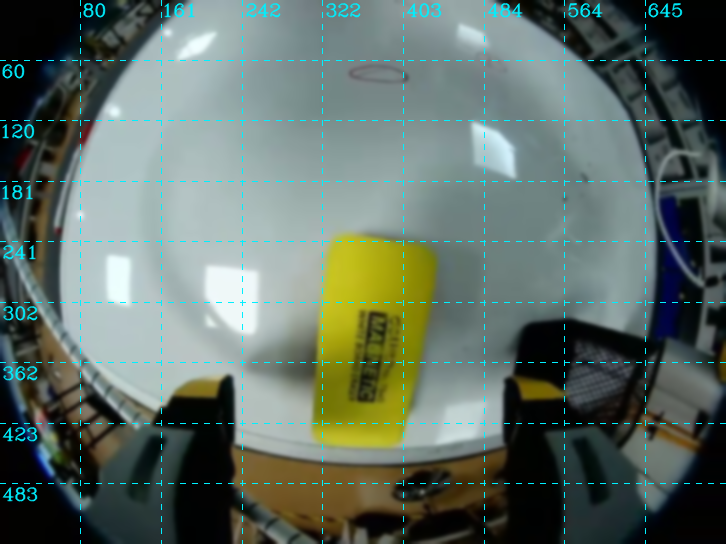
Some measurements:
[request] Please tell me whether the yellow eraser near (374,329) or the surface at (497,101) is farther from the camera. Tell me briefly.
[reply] The surface at (497,101), I'd say.
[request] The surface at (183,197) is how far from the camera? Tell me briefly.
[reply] Roughly 11.4cm.
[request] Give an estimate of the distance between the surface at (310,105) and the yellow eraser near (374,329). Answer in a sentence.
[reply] I get 13.8cm.
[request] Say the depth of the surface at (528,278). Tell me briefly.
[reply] Roughly 14.0cm from the viewpoint.
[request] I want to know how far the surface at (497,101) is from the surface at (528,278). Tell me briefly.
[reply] approx 14.2cm
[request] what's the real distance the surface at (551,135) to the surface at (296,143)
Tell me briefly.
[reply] Straight line: 21.5cm.
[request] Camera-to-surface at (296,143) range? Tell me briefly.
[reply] Approximately 12.0cm.
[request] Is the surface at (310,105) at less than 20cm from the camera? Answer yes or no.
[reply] yes
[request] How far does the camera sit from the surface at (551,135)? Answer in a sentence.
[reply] It's 13.9cm away.
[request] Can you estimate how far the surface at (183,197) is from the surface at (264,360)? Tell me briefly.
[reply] ~11.7cm
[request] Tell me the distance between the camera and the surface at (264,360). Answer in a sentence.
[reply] That's 12.5cm.
